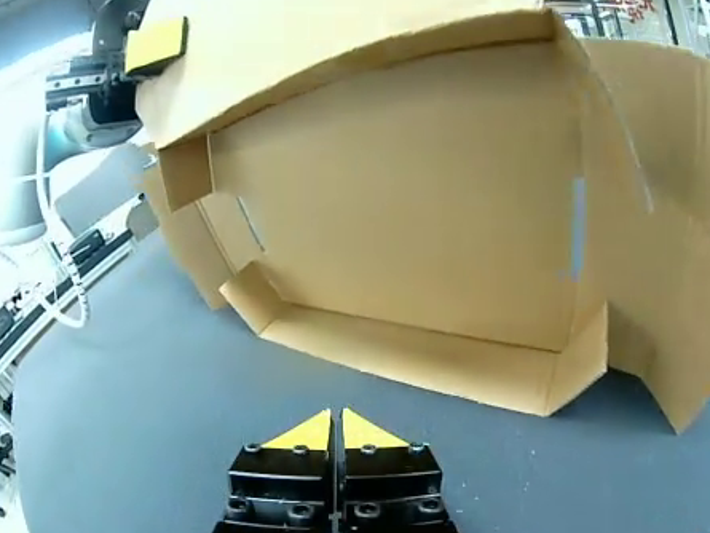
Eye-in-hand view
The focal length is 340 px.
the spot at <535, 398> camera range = 12.6 centimetres
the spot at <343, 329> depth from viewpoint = 20.7 centimetres
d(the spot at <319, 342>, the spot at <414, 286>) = 7.1 centimetres
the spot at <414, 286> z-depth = 17.1 centimetres
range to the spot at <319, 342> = 20.3 centimetres
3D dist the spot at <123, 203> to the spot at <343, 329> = 284.3 centimetres
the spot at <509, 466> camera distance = 10.4 centimetres
